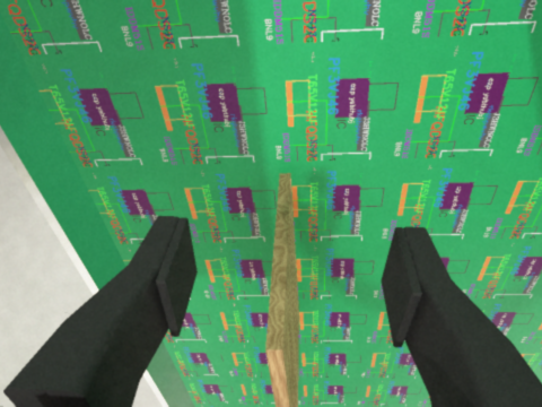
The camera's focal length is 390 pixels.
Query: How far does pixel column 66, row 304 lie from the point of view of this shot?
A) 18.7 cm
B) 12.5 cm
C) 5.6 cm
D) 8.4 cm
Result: A) 18.7 cm
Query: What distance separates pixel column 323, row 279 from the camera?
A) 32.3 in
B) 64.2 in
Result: B) 64.2 in
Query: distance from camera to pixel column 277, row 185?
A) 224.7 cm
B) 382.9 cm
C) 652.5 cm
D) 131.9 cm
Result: D) 131.9 cm
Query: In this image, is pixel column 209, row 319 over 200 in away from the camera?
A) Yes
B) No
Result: B) No
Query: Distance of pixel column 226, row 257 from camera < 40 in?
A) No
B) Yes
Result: A) No
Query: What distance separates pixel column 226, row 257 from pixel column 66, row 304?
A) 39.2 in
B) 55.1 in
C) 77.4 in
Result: B) 55.1 in
